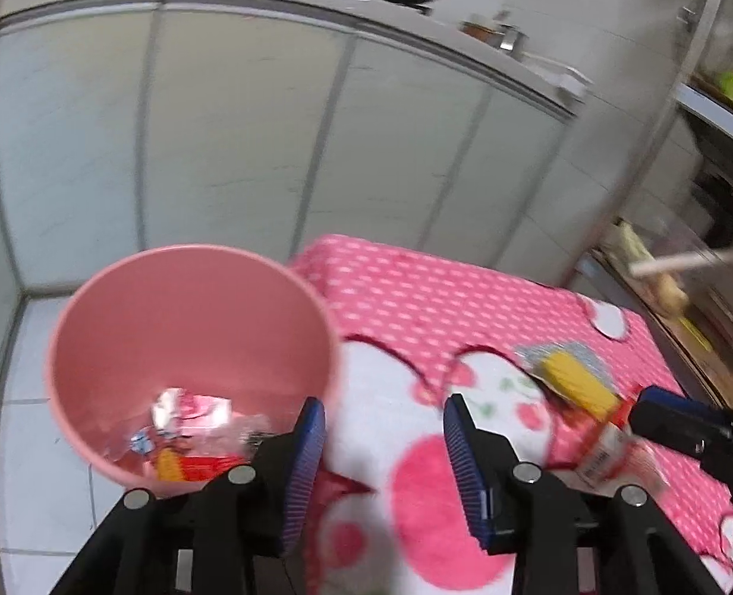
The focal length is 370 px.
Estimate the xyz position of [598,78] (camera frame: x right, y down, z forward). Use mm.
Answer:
(710, -705, 826)

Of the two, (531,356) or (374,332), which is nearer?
(374,332)

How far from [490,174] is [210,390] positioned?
94.3 cm

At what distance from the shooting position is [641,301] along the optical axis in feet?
1.62

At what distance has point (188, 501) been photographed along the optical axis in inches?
2.78

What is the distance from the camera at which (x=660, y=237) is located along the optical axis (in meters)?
0.50

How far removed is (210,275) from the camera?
317 millimetres

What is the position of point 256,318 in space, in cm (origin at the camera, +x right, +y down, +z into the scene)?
(-10.4, 1.9, 33.5)

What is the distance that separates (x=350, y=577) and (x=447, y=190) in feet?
3.23

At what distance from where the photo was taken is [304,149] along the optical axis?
0.76 metres

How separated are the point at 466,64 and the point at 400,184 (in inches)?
14.27

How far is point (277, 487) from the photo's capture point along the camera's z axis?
75mm

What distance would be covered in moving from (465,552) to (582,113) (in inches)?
47.91

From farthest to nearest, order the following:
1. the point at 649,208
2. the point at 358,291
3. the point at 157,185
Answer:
the point at 157,185
the point at 649,208
the point at 358,291

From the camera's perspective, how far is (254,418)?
1.297 ft

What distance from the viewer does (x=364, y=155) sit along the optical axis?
823 millimetres

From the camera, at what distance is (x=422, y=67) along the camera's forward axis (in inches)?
27.64

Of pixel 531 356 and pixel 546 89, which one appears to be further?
pixel 546 89

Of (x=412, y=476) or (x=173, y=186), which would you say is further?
(x=173, y=186)

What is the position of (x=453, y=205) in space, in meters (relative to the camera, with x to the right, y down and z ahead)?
(0.254, -0.274, 1.042)

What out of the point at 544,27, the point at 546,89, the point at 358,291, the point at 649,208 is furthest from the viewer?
the point at 544,27

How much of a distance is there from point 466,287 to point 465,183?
713 mm

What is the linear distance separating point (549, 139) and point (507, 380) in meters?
0.99
